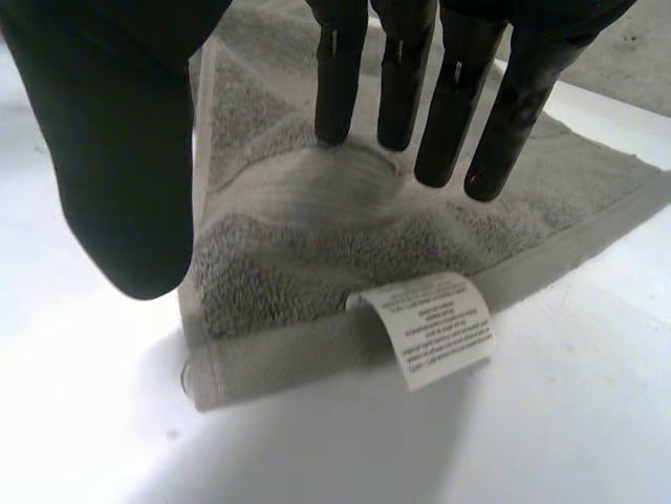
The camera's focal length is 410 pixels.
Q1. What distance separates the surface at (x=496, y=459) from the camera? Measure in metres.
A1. 0.142 m

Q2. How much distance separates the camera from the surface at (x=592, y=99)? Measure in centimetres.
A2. 56.6 cm

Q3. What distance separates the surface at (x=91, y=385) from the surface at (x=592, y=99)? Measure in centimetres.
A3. 66.6 cm

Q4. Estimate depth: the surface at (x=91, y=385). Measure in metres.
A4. 0.138 m

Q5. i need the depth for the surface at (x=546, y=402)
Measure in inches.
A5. 6.3 in

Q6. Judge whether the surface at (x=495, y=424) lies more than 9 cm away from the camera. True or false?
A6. true

